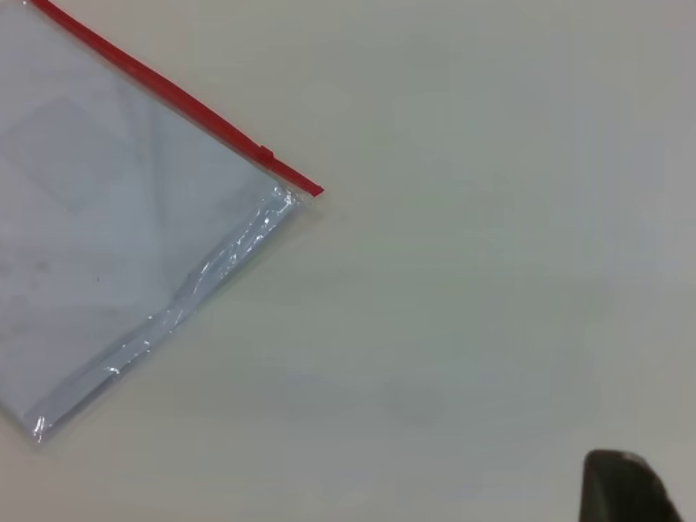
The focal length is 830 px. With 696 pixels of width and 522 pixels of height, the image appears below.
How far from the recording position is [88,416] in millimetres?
486

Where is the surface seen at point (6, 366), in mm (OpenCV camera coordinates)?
(-202, 62, 502)

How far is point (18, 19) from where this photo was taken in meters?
0.65

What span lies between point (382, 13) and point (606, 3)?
0.598 ft

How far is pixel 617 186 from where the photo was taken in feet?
1.91

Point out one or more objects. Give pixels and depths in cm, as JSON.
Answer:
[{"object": "bag", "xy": [87, 232], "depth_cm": 55.3}, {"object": "zipper", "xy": [162, 81], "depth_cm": 62.3}]

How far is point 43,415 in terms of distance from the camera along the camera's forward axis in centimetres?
48.5

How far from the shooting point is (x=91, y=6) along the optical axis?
0.67 m

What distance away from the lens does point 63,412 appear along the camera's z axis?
48.7 cm

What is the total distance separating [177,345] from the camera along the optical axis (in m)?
0.51

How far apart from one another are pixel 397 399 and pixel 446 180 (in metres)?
0.17

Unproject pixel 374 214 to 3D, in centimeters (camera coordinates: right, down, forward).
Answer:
(1.8, -3.1, 56.5)

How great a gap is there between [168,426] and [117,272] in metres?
0.11

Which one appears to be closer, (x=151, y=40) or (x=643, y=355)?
(x=643, y=355)

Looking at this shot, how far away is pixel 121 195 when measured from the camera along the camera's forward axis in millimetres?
569

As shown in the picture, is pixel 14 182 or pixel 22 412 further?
pixel 14 182
